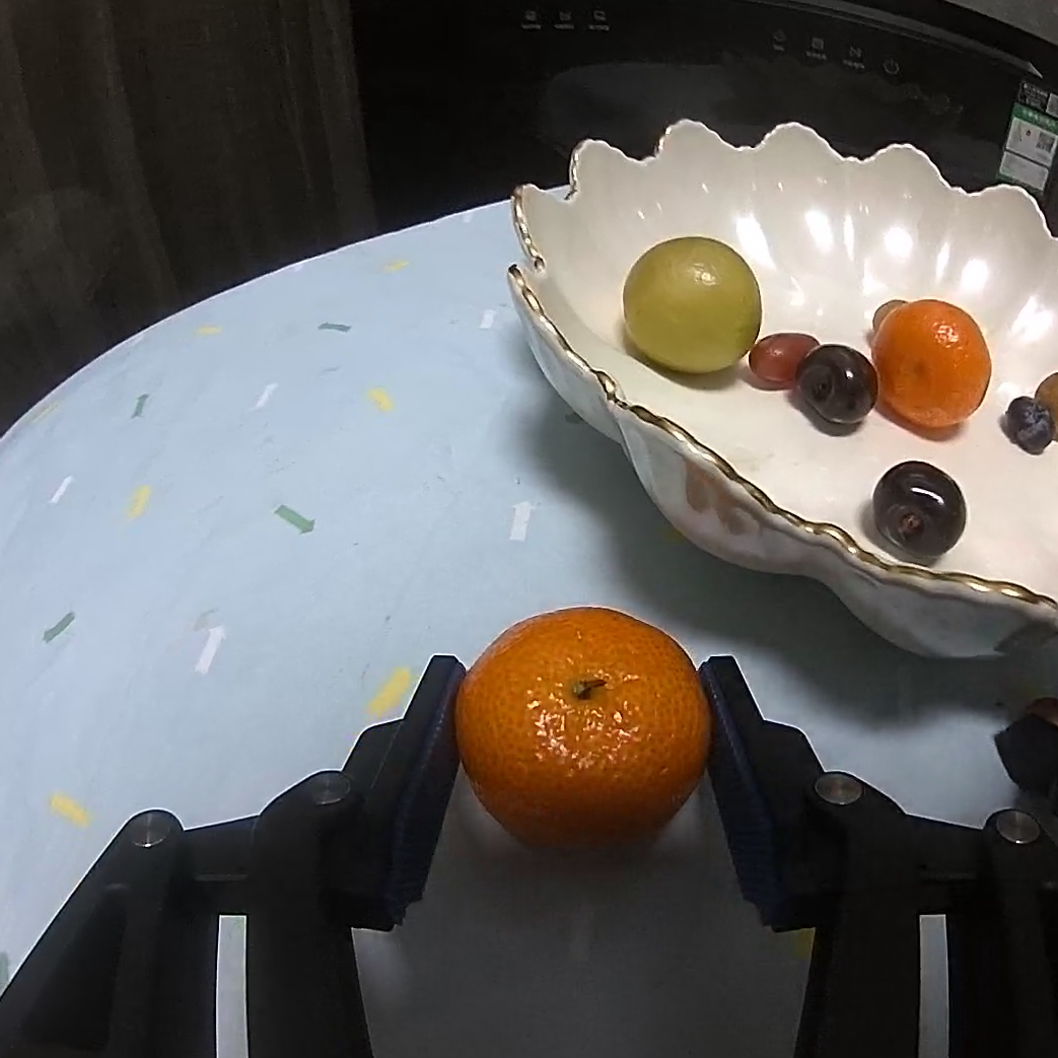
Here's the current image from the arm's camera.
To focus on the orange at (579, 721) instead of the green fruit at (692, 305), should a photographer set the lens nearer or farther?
nearer
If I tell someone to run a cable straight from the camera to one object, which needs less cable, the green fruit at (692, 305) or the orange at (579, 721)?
the orange
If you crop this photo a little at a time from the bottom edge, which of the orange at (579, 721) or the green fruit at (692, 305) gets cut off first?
the orange
